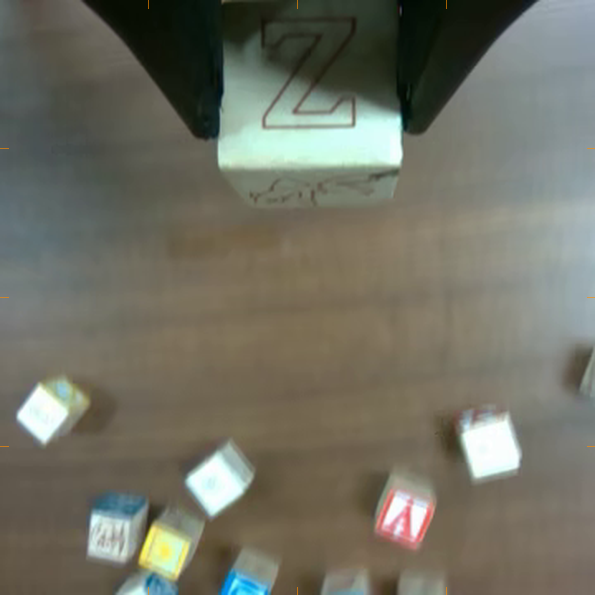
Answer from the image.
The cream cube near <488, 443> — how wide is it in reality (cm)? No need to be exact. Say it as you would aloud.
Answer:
Three centimetres
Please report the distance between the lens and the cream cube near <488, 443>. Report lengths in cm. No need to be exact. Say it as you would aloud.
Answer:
Thirty-three centimetres
